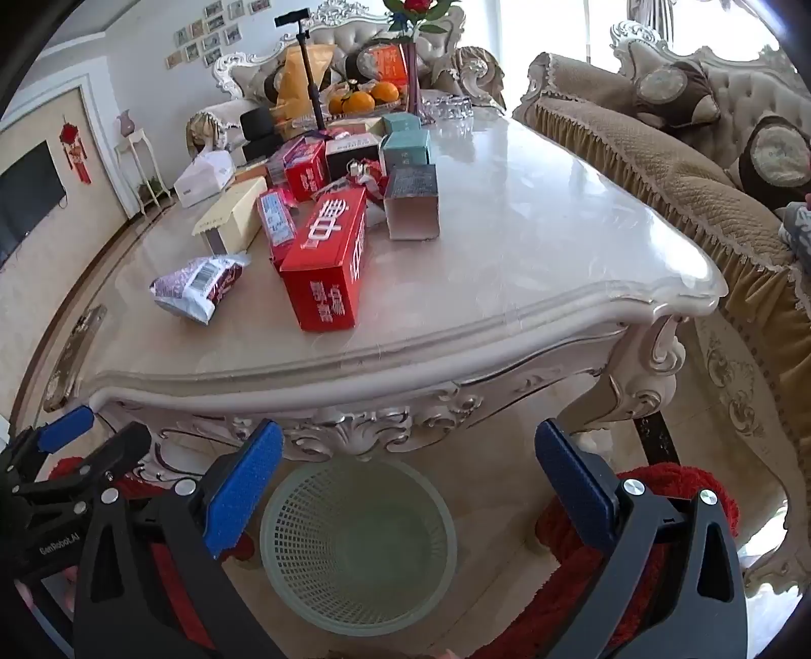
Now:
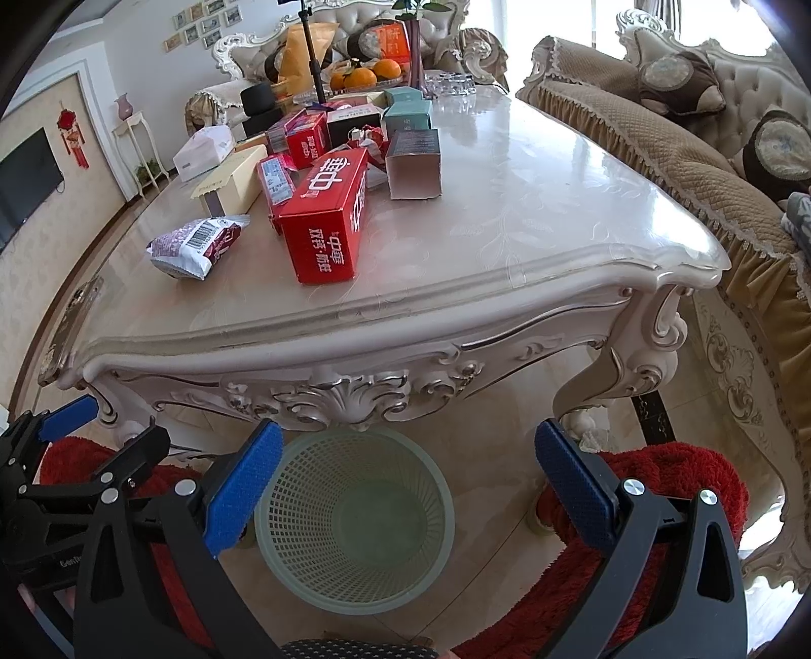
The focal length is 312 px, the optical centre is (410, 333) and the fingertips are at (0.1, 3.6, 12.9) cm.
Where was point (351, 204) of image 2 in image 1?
[350, 253]
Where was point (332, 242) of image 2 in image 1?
[333, 294]
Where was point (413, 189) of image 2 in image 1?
[412, 230]
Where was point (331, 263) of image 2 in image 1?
[333, 314]
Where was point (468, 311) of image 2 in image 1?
[466, 358]
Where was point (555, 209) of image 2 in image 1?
[553, 245]
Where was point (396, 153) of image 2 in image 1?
[394, 195]
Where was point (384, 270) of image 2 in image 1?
[385, 318]
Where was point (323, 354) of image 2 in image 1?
[327, 399]
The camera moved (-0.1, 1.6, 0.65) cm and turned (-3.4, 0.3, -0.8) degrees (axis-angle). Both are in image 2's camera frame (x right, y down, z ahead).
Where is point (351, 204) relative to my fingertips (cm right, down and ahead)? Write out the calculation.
Same point in image 1: (350, 253)
Lens distortion: too large to triangulate
Depth by eye ~ 15.5 cm
Right of the camera ~ -3.2 cm
Down from the camera ~ -6.9 cm
Offset = (right, down, depth) - fingertips = (-3.2, -6.9, 15.5) - (0.1, 3.6, 12.9) = (-3.3, -10.5, 2.6) cm
Between the fingers? no
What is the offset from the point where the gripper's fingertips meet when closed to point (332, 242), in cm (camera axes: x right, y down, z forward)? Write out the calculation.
Same point in image 1: (333, 294)
Lens distortion: too large to triangulate
Depth by eye ~ 15.1 cm
Right of the camera ~ -4.0 cm
Down from the camera ~ -4.6 cm
Offset = (right, down, depth) - fingertips = (-4.0, -4.6, 15.1) - (0.1, 3.6, 12.9) = (-4.1, -8.2, 2.2) cm
Between the fingers? no
